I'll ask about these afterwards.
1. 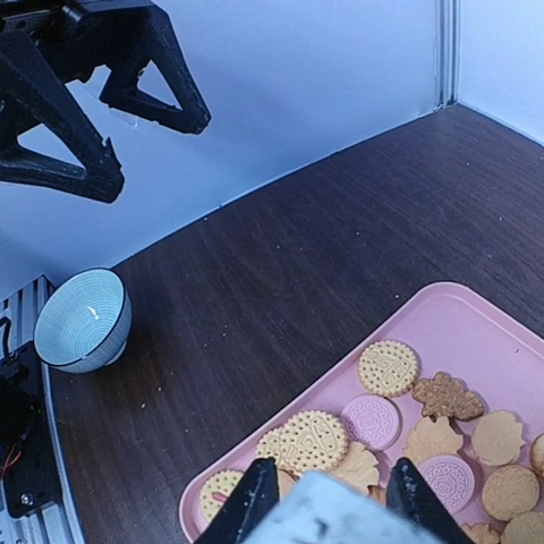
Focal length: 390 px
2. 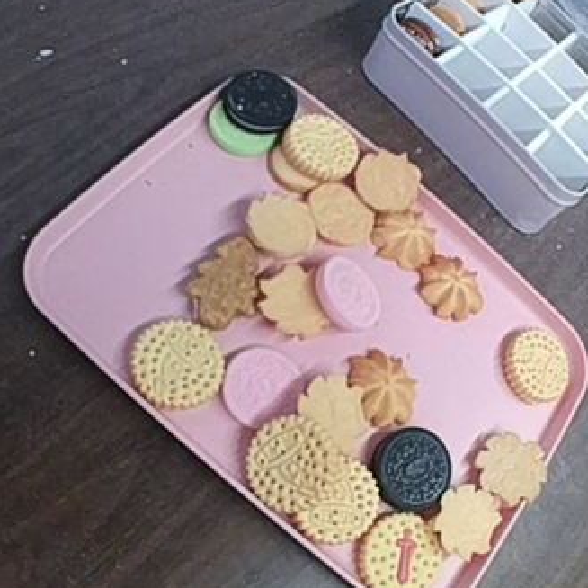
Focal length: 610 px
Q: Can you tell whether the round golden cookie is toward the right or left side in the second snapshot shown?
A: Left
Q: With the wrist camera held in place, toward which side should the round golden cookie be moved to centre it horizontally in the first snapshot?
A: Left
